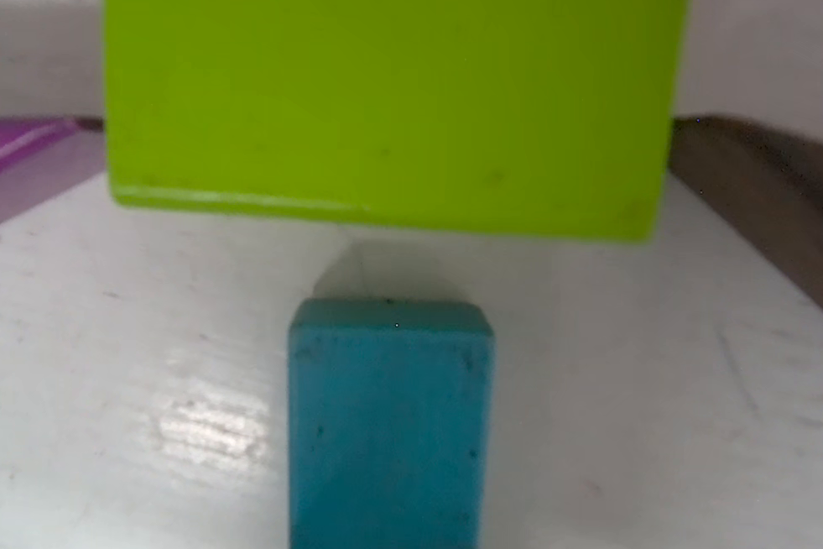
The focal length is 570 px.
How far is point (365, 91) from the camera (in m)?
0.06
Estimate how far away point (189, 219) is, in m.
0.09
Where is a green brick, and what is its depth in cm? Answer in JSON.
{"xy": [417, 72], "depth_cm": 6.0}
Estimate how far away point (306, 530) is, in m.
0.08
